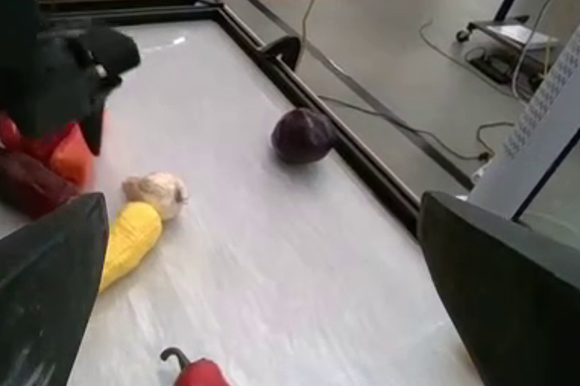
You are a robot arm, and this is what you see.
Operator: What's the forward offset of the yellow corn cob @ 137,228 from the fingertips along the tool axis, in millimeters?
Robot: 250
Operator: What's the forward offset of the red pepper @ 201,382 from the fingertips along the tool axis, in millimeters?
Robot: 145
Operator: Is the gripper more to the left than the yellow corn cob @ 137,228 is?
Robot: no
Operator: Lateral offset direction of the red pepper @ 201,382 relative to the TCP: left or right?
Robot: left
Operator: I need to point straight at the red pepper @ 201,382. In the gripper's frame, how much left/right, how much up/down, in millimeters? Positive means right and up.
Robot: [-23, -207]
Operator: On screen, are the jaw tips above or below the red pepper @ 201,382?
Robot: above
